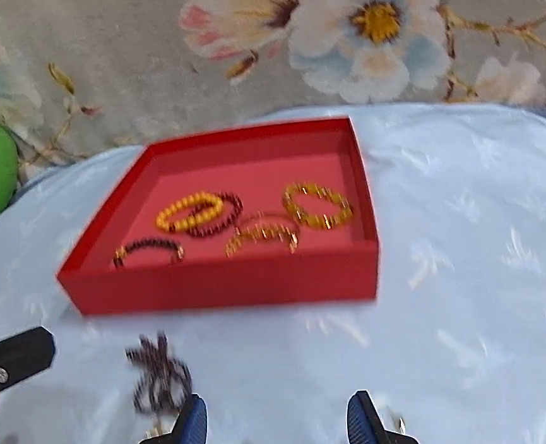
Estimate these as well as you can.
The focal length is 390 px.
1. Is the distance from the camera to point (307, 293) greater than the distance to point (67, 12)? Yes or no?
No
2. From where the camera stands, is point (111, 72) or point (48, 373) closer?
Point (48, 373)
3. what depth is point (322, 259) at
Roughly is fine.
9 in
